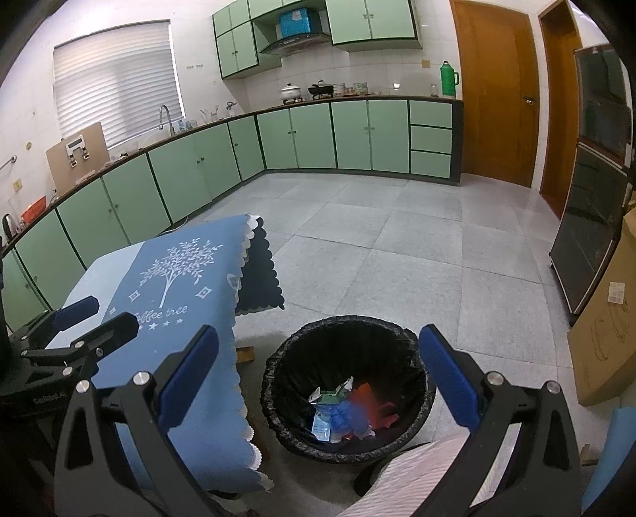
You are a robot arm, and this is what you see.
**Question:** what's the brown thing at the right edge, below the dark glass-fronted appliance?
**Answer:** a cardboard box

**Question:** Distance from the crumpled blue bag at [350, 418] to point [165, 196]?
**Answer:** 202.8 cm

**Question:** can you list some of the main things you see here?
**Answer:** cabinets, table, trash bin, fridge, cardboard box

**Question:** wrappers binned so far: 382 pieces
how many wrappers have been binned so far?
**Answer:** 382 pieces

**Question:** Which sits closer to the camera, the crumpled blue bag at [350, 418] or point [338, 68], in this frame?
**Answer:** the crumpled blue bag at [350, 418]

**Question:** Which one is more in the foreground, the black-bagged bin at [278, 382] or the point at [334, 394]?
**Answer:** the black-bagged bin

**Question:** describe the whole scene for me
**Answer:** it's a kitchen with pale green cabinets running along the walls and a grey tiled floor. a table with a blue tree-print cover stands on the left, and an open bin with some colourful trash in it is in front. black gripper parts with blue pads show along the bottom.

